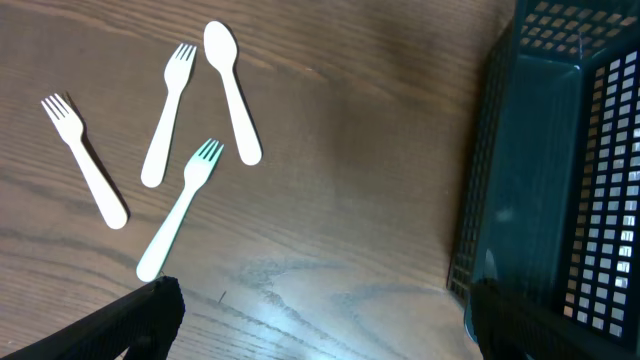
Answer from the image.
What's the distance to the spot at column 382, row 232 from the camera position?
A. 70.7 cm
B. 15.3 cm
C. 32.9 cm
C
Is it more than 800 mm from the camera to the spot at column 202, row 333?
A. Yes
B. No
B
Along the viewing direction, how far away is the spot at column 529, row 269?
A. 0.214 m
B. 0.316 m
B
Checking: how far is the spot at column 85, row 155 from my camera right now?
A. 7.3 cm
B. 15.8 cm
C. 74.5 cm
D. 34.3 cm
D
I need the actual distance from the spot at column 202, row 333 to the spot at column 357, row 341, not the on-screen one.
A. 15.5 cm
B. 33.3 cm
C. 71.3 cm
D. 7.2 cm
A
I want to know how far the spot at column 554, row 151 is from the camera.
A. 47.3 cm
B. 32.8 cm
B
